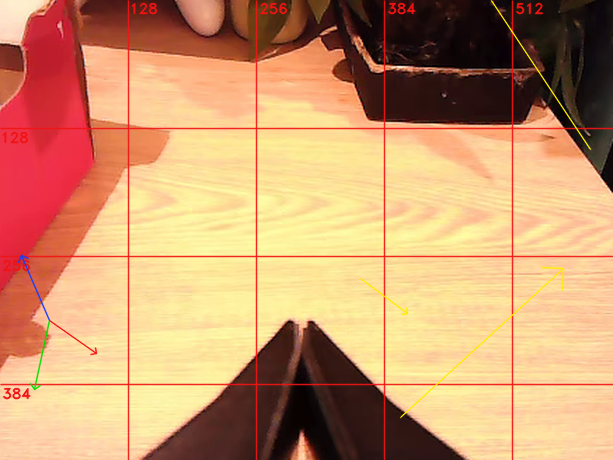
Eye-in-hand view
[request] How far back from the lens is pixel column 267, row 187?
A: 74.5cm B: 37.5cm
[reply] B: 37.5cm
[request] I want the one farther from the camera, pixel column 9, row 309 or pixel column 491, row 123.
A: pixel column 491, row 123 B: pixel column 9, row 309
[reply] A: pixel column 491, row 123
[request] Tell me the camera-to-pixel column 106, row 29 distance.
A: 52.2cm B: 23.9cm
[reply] A: 52.2cm
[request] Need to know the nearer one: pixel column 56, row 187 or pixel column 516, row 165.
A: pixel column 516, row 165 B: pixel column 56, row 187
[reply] B: pixel column 56, row 187
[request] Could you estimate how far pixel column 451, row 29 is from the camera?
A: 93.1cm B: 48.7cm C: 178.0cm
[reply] B: 48.7cm
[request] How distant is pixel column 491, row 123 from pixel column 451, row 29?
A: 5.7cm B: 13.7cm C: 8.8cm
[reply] C: 8.8cm
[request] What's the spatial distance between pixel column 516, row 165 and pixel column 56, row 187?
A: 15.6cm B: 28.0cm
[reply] B: 28.0cm
